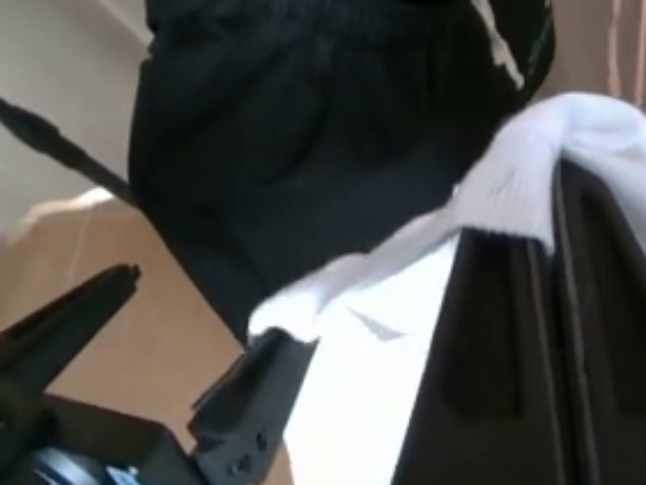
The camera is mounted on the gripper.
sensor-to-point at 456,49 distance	2 ft
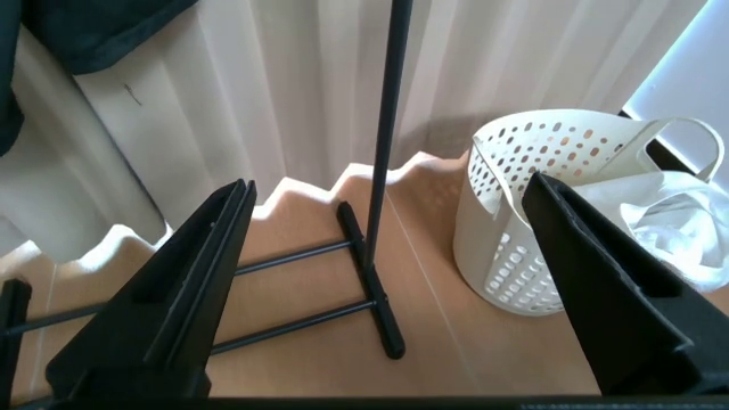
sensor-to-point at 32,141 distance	2 ft
